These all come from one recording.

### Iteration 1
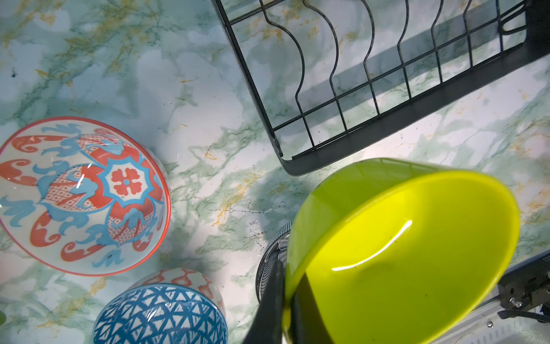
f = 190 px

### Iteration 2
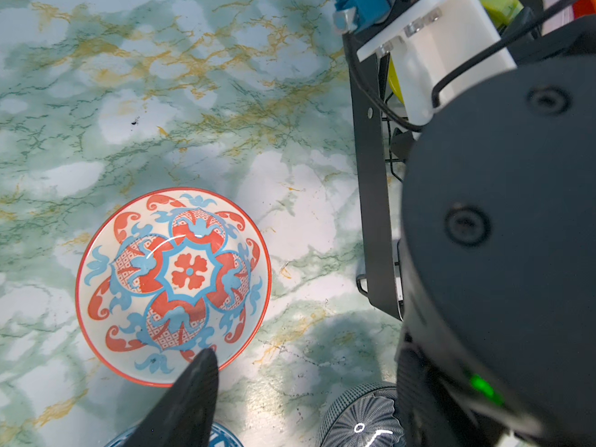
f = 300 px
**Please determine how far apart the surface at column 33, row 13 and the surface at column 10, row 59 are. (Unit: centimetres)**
Around 3.9 centimetres.

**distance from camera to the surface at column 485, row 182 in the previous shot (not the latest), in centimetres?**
The depth is 7.9 centimetres.

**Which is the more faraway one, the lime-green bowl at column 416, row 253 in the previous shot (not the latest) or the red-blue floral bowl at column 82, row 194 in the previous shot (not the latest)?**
Farther: the red-blue floral bowl

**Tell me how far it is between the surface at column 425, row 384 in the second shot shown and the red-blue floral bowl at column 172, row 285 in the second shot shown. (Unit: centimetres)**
Around 22.2 centimetres, point to point.

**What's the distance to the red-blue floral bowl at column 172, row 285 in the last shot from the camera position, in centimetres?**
Somewhere near 25.6 centimetres.

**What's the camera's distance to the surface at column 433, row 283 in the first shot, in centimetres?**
Maybe 11.9 centimetres.

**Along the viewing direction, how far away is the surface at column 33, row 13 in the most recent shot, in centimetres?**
Approximately 23.2 centimetres.

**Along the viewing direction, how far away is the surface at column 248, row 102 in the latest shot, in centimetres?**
Close to 27.4 centimetres.

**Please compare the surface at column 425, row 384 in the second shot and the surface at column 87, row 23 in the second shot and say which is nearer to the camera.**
The surface at column 425, row 384 in the second shot is nearer.

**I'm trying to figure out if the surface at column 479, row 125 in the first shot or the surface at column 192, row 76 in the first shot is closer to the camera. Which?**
the surface at column 192, row 76 in the first shot

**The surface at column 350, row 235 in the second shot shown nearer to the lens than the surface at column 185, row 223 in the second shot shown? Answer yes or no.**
No.

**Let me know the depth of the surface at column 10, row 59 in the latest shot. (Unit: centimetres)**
I'd say 23.0 centimetres.

